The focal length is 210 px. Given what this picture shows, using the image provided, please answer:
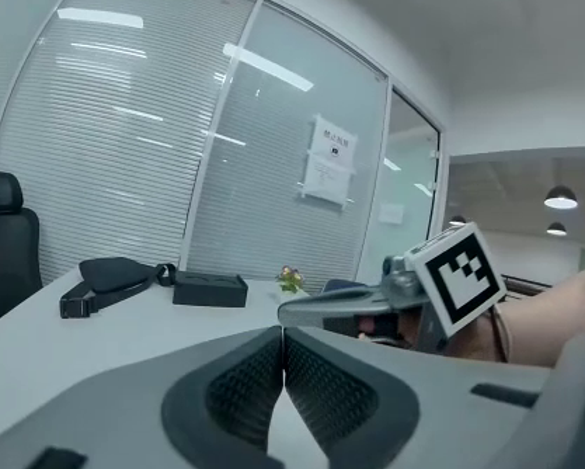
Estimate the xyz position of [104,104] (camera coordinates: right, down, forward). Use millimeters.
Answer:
(-798, -556, 615)

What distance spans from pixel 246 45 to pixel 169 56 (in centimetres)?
40.1

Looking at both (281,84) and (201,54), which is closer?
(201,54)

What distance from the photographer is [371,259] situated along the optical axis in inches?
58.35

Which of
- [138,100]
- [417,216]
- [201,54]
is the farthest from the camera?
[417,216]

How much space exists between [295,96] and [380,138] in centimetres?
69.3

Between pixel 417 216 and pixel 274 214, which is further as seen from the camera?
pixel 417 216

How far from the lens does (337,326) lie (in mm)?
166

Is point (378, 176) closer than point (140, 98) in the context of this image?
No

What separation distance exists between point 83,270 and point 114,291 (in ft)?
0.42

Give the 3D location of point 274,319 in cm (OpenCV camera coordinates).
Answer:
(-5.7, 27.9, 66.5)

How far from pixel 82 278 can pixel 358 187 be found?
141.8 centimetres

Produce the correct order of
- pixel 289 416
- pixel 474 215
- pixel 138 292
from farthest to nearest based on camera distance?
pixel 474 215
pixel 138 292
pixel 289 416

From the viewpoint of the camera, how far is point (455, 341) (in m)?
0.13

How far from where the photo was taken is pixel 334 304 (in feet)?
0.58

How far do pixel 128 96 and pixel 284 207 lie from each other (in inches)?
35.83

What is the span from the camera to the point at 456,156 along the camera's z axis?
5.855 ft

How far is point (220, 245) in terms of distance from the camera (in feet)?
3.15

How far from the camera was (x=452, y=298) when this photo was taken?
0.420ft

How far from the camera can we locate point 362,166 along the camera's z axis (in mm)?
1300

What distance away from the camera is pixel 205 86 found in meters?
0.81

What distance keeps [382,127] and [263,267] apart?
1.25 meters

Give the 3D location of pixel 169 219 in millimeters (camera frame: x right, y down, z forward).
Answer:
(-536, -62, 830)
